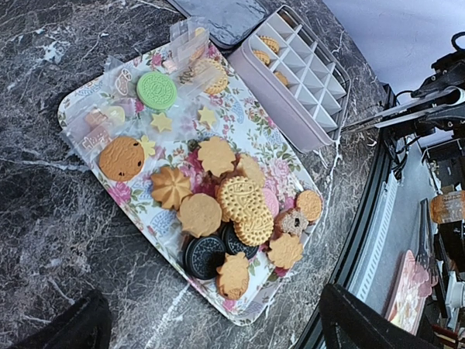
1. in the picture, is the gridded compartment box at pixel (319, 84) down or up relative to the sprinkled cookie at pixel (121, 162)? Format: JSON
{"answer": "up"}
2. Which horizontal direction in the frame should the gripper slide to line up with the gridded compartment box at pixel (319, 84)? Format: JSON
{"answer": "right"}
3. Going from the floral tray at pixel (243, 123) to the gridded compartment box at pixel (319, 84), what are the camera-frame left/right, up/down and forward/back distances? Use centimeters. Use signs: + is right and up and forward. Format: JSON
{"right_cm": 11.6, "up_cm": 6.4, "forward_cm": 2.4}
